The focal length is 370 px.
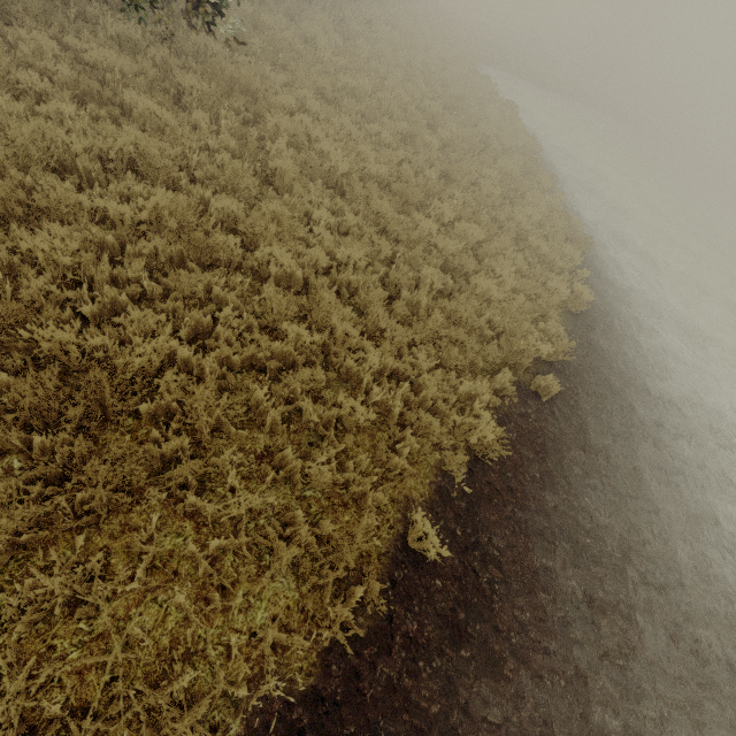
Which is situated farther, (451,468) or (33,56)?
(33,56)

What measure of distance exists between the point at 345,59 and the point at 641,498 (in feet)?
49.6

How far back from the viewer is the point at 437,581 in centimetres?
414

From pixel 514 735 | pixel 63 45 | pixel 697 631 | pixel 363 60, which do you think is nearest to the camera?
pixel 514 735

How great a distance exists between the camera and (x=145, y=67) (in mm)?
6781

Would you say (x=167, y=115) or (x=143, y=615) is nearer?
(x=143, y=615)

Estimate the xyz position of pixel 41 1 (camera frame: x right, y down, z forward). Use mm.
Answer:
(-5894, -6621, 6652)

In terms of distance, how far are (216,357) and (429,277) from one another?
4.01 m

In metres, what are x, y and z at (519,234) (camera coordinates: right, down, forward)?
(4.38, -3.88, 10.66)

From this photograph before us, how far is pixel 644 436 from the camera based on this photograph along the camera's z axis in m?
7.66

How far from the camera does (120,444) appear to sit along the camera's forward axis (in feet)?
11.4

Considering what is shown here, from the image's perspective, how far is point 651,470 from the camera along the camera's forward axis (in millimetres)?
7062

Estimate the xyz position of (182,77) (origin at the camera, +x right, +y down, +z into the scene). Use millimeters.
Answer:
(-3649, -5705, 7230)

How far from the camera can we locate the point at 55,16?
6.80 meters

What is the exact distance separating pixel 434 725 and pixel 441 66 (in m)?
24.3

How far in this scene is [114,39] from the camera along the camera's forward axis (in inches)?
297

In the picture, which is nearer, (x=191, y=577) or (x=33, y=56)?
(x=191, y=577)

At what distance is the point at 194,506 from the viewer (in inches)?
138

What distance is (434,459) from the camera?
4.94 m

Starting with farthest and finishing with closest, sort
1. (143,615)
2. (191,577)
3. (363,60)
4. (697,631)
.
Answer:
(363,60)
(697,631)
(191,577)
(143,615)

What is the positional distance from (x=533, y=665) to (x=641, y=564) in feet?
9.16

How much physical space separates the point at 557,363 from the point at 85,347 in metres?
8.05

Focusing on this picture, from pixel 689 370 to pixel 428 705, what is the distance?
1186cm
